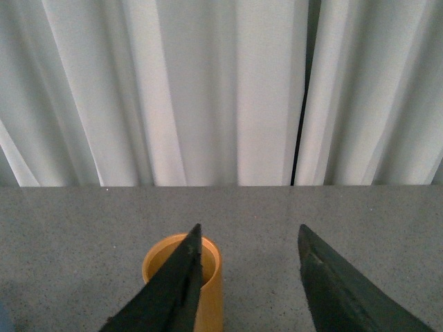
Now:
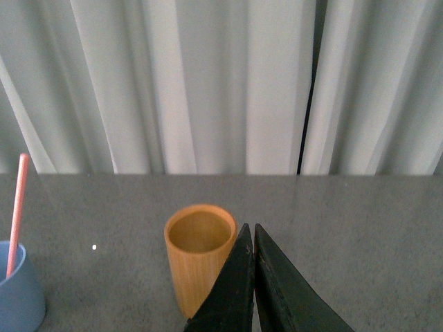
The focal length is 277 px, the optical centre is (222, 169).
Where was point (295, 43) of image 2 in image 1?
[287, 52]
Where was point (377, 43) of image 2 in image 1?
[373, 50]
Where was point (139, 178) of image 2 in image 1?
[126, 191]
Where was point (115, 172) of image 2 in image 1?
[102, 184]
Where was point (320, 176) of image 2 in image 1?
[315, 187]
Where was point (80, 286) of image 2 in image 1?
[58, 317]
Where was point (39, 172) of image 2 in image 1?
[20, 185]
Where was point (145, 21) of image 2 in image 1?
[127, 28]
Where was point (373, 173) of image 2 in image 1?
[369, 184]
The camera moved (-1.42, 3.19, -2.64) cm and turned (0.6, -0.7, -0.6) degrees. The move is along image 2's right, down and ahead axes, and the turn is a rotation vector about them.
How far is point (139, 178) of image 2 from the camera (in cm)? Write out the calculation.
Same point in image 1: (126, 191)
Lens distortion: small
Corrected for the turn = (126, 191) rotated by (-0.6, 0.7, 0.6) degrees = (129, 193)
Shift in y = 193 - 178 = 15 px
Pixels from centre = 193 - 169 = 24 px
Depth = (focal length × move down - pixels from centre × move ahead) / shift = (277 × 3.19 - 24 × (-2.64)) / 15 = (883.63 - (-63.36)) / 15 = 946.99 / 15 = 63.1 cm
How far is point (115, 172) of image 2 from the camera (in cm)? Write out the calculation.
Same point in image 1: (102, 184)
Lens distortion: small
Corrected for the turn = (102, 184) rotated by (-0.6, 0.7, 0.6) degrees = (106, 186)
Shift in y = 186 - 172 = 14 px
Pixels from centre = 186 - 169 = 17 px
Depth = (focal length × move down - pixels from centre × move ahead) / shift = (277 × 3.19 - 17 × (-2.64)) / 14 = (883.63 - (-44.88)) / 14 = 928.51 / 14 = 66.3 cm
